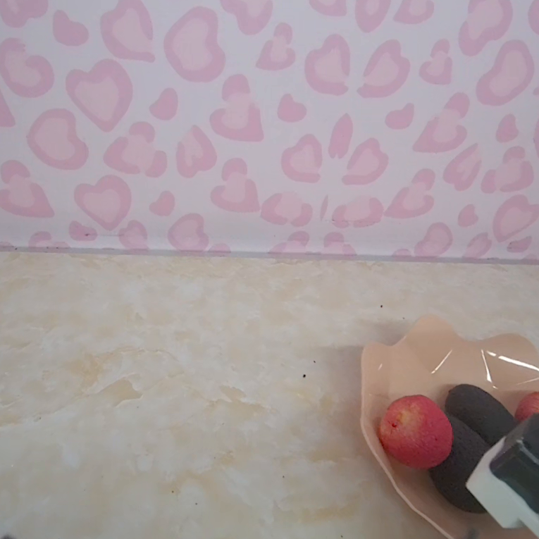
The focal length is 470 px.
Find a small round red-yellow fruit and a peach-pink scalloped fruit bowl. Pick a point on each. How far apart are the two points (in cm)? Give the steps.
Small round red-yellow fruit: pixel (414, 427), depth ≈ 38.7 cm
Peach-pink scalloped fruit bowl: pixel (433, 362), depth ≈ 50.1 cm
Gap in the image plane ≈ 7.3 cm
Depth gap = 50.1 - 38.7 = 11.4 cm
Distance = sqrt(gap in the image plane^2 + depth gap^2) = sqrt(7.3^2 + 11.4^2) = 13.5 cm
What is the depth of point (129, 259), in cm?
63.4
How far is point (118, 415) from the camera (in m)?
0.455
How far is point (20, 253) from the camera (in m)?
0.620
